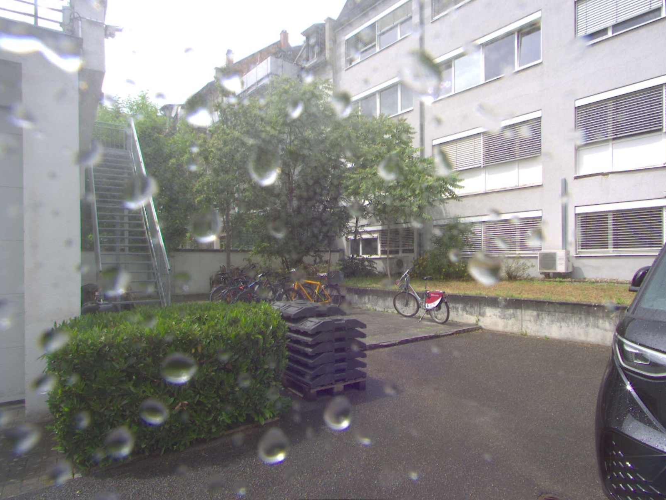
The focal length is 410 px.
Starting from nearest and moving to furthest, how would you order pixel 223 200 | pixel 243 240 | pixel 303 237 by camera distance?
pixel 223 200 < pixel 303 237 < pixel 243 240

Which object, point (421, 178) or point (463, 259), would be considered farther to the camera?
point (463, 259)

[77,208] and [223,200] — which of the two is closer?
[77,208]

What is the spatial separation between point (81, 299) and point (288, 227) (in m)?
10.4

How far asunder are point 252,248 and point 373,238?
6.36m

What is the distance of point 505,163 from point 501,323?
7673mm

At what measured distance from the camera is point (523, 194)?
43.9 feet

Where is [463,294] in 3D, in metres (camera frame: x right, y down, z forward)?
(2.94, 0.97, 9.16)

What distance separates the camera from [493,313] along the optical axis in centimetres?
835

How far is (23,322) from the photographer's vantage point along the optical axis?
4.37 meters

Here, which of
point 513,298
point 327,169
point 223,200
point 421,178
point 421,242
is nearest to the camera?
point 513,298

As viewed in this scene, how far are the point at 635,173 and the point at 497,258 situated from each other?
4590 mm

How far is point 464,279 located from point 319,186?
17.8 feet

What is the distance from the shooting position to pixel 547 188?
12.8 meters

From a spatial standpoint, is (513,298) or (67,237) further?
(513,298)

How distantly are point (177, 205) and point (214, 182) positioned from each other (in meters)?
5.26

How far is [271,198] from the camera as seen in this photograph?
1229 centimetres

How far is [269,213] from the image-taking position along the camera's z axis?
13.8 metres

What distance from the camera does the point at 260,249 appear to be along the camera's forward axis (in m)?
15.7

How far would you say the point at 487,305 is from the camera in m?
8.45

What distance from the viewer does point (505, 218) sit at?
1387 cm

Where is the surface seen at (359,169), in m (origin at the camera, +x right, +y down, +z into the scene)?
(0.87, -2.48, 13.16)

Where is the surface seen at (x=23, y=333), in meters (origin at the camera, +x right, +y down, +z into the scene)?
(-3.71, 0.97, 4.95)
